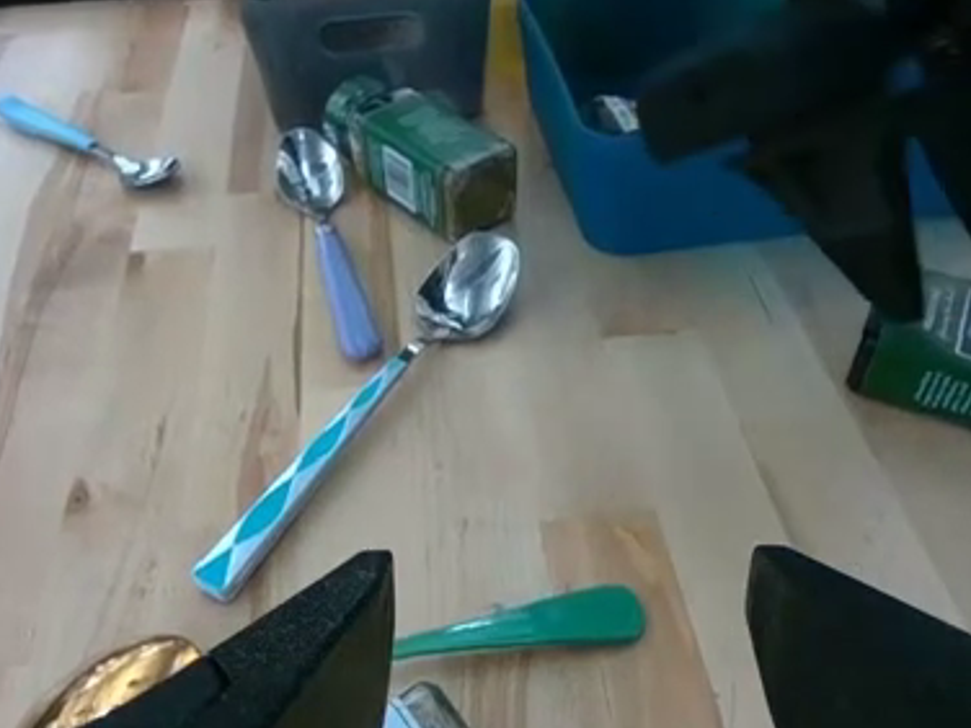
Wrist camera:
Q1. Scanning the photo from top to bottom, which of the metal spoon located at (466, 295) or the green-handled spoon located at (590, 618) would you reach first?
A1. The metal spoon.

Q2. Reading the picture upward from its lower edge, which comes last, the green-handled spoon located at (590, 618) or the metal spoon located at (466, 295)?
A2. The metal spoon.

